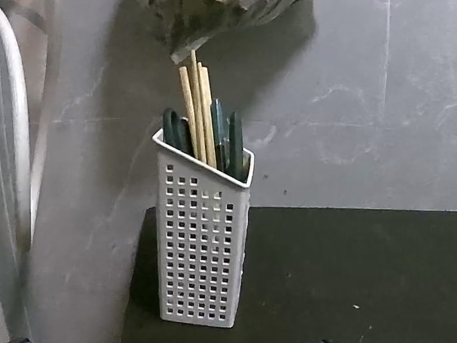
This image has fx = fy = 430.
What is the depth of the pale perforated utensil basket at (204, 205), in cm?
36.7
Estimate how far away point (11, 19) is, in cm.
57.7
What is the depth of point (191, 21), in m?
0.45
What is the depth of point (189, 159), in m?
0.34
